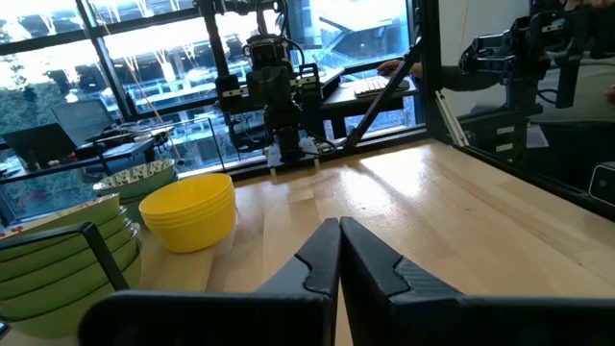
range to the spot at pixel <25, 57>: 279.4 cm.
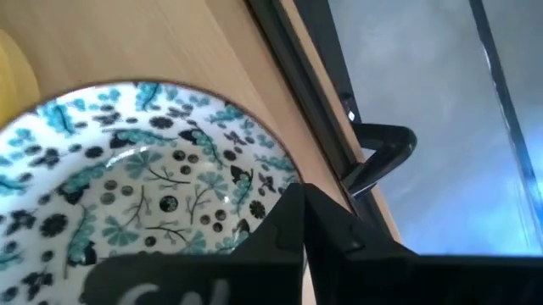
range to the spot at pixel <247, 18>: 21.9 cm.
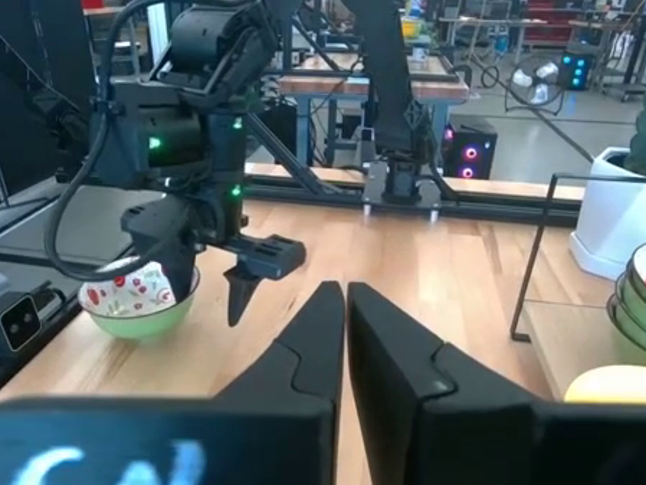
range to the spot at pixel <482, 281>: 61.1 cm.
